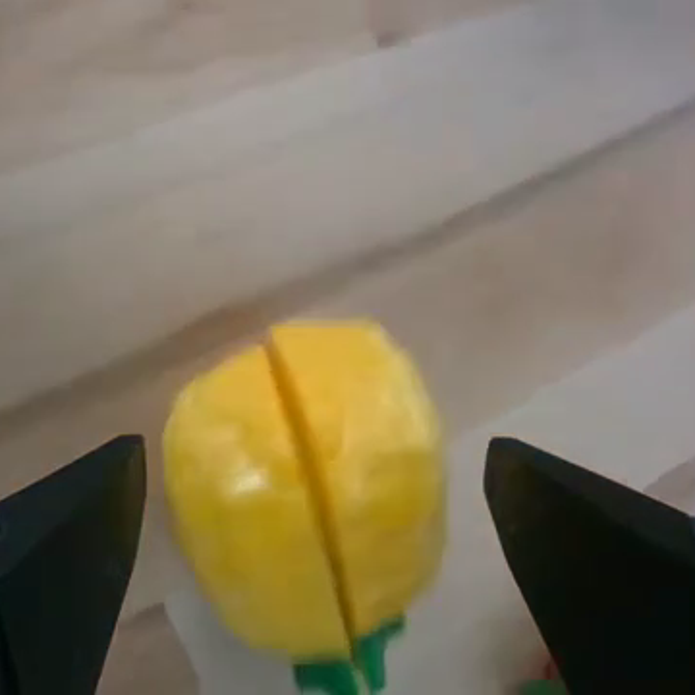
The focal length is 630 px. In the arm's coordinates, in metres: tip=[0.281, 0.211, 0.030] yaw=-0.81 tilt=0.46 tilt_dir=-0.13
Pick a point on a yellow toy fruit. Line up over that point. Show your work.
Yellow toy fruit: pixel (302, 441)
Going straight down, the gripper lands at: (319, 462)
Offset right in the image ≈ -0.009 m
Offset up in the image ≈ 0.008 m
Image right, in the arm's axes = (cos(yaw), sin(yaw)) = (cos(-0.81), sin(-0.81)) = (0.689, -0.724)
Image up, in the arm's axes = (-sin(yaw), cos(yaw)) = (0.724, 0.689)
Move = offset right × image right + offset up × image up = -0.009 × (0.689, -0.724) + 0.008 × (0.724, 0.689) = (0.000, 0.012) m
Goal = tip + move = (0.281, 0.211) + (0.000, 0.012) = (0.281, 0.223) m
Distance to move = √(0.000² + 0.012²) = 0.012 m
Lined up to begin with (within 0.02 m)? 0.012 < 0.02, so yes
